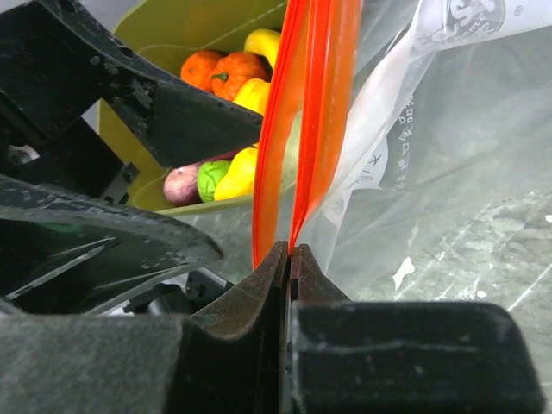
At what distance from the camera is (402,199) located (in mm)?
414

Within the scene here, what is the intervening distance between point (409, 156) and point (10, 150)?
35.9 centimetres

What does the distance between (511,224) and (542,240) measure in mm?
29

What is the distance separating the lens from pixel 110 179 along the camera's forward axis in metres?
0.213

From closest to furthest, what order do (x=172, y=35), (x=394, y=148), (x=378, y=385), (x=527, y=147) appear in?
1. (x=378, y=385)
2. (x=527, y=147)
3. (x=394, y=148)
4. (x=172, y=35)

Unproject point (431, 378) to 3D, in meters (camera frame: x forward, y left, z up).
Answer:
(0.028, -0.012, -0.013)

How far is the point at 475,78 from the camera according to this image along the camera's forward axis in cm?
36.9

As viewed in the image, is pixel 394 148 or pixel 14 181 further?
pixel 394 148

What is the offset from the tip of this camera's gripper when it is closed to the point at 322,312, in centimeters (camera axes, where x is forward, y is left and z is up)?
(-11.6, 0.3, 0.8)

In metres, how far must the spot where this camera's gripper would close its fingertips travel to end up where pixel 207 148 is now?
0.090

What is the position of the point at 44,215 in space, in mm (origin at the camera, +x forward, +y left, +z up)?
(127, 75, -3)

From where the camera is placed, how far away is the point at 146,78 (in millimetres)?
188

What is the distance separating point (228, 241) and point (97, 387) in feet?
1.878

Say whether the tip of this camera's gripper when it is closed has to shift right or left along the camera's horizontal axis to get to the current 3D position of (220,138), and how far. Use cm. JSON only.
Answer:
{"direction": "left", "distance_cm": 3.6}

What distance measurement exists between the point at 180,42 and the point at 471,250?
0.480 meters

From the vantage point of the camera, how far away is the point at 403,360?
29 millimetres

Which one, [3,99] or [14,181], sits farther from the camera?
[3,99]

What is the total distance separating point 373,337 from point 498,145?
1.285 feet

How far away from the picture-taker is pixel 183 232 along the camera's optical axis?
5.22 inches

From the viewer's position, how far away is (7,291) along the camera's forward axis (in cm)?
14.4

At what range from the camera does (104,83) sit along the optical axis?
0.194 meters

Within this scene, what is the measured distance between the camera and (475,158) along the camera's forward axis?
36.5 cm

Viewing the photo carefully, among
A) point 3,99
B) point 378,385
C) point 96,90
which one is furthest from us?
point 96,90

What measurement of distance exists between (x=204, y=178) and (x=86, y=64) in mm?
312

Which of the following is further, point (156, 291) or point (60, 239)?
point (156, 291)

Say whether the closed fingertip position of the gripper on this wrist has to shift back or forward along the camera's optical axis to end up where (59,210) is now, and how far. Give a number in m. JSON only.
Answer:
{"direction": "back", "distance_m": 0.022}

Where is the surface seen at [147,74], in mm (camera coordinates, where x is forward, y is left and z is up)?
(189, 63, 65)
